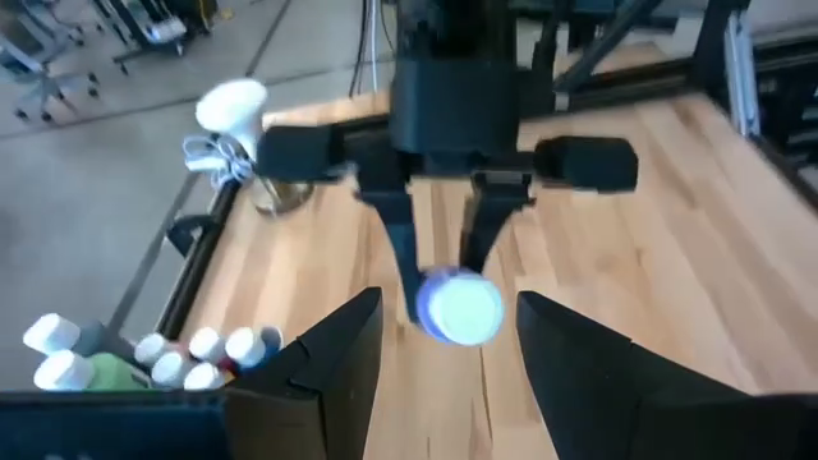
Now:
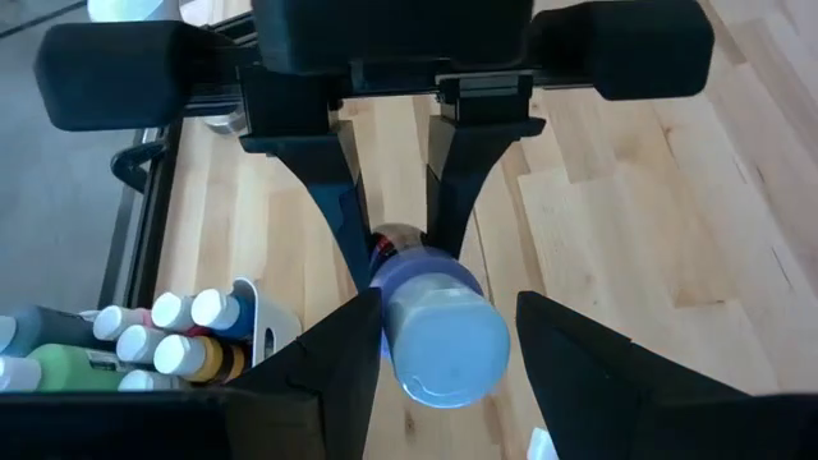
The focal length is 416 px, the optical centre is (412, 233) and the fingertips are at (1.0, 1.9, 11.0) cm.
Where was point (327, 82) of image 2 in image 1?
[405, 166]
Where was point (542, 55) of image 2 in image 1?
[537, 164]
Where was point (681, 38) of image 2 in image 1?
[618, 157]
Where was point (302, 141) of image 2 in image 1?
[390, 197]
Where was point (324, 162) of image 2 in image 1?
[400, 211]
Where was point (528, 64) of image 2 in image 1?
[529, 168]
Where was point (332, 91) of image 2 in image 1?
[407, 172]
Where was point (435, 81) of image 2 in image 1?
[471, 173]
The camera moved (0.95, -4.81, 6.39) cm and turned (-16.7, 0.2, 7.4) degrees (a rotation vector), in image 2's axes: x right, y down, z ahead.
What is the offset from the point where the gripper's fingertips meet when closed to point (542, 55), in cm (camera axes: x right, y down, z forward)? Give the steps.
Same point in image 1: (537, 164)
Lens distortion: small
Without the rotation = (537, 164) rotated by (16.7, -0.2, -7.4) degrees = (529, 12)
Shift in y = 12 - 55 = -43 px
Pixels from centre = 12 - 233 = -221 px
Depth = (focal length * move down - pixels from centre * move ahead) / shift = (416 * (-4.81) - (-221) * 6.39) / (-43) = (-2000.96 - (-1412.19)) / (-43) = -588.77 / (-43) = 13.7 cm
Right of the camera = (x - centre x) * depth / focal length = (542 - 412) * 13.7 / 416 = 4.3 cm
Down from the camera = (y - centre y) * depth / focal length = (55 - 233) * 13.7 / 416 = -5.9 cm
From the fingertips = (right, down, depth) - fingertips = (4.3, -5.9, 13.7) - (1.0, 1.9, 11.0) = (3.3, -7.8, 2.7) cm
Between the fingers? no
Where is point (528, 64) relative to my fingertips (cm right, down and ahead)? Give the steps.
Same point in image 1: (529, 168)
Lens distortion: small
Without the rotation = (529, 168) rotated by (16.7, -0.2, -7.4) degrees = (521, 18)
Shift in y = 18 - 64 = -46 px
Pixels from centre = 18 - 233 = -215 px
Depth = (focal length * move down - pixels from centre * move ahead) / shift = (416 * (-4.81) - (-215) * 6.39) / (-46) = (-2000.96 - (-1373.85)) / (-46) = -627.11 / (-46) = 13.6 cm
Right of the camera = (x - centre x) * depth / focal length = (528 - 412) * 13.6 / 416 = 3.8 cm
Down from the camera = (y - centre y) * depth / focal length = (64 - 233) * 13.6 / 416 = -5.5 cm
From the fingertips = (right, down, depth) - fingertips = (3.8, -5.5, 13.6) - (1.0, 1.9, 11.0) = (2.8, -7.4, 2.6) cm
Between the fingers? no
